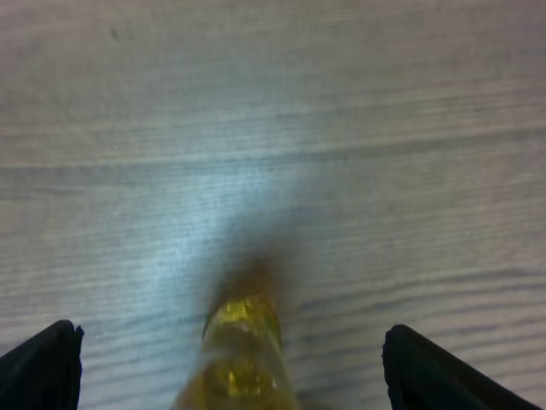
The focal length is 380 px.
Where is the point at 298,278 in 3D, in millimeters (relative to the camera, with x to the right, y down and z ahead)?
(15, 44, 229)

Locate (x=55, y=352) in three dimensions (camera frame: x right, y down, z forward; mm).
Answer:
(-48, 33, 79)

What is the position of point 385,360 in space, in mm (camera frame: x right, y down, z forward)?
(29, 40, 99)

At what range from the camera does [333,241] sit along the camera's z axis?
0.23 meters

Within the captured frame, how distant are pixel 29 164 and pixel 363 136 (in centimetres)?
20.9

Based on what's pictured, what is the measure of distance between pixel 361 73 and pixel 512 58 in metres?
0.10

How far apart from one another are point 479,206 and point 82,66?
10.33 inches

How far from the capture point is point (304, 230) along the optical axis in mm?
232

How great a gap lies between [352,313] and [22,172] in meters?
0.22

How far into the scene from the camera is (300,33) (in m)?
0.24

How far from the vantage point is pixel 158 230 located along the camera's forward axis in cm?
22.5

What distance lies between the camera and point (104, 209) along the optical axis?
0.22 m

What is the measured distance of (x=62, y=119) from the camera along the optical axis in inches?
8.90

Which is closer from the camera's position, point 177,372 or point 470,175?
point 177,372

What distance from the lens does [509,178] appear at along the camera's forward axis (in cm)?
24.3

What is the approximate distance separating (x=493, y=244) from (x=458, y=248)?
0.02 metres

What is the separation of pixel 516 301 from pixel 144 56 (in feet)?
0.90

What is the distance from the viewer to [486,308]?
0.24 meters

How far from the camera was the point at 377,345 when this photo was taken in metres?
0.23

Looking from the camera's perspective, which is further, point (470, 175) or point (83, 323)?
point (470, 175)
